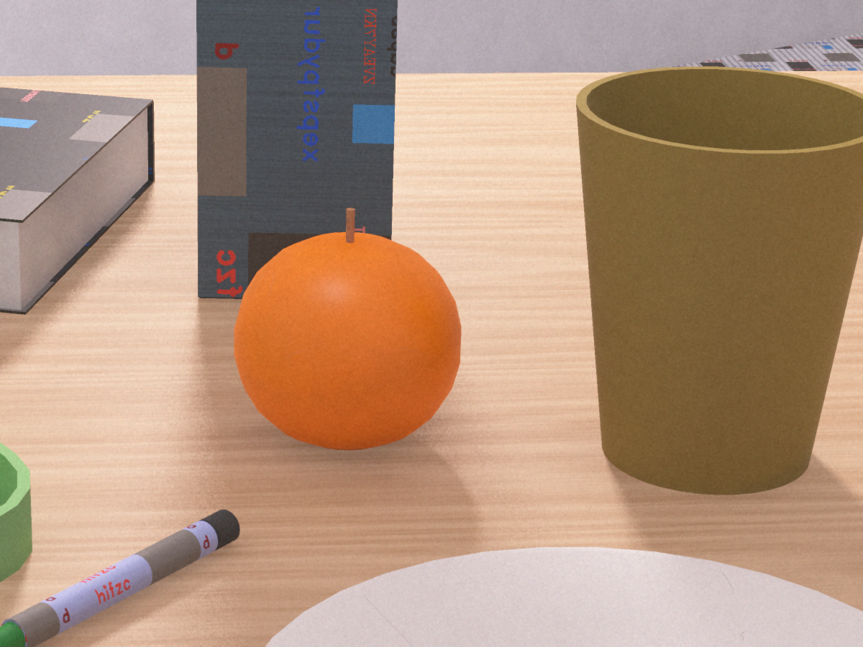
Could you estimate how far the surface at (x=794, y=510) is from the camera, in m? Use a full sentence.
Relative to the camera, the surface at (x=794, y=510) sits at a depth of 0.699 m.
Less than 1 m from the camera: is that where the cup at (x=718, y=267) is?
yes
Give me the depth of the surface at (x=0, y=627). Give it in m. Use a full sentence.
From where the picture was taken, the surface at (x=0, y=627) is about 0.603 m away.
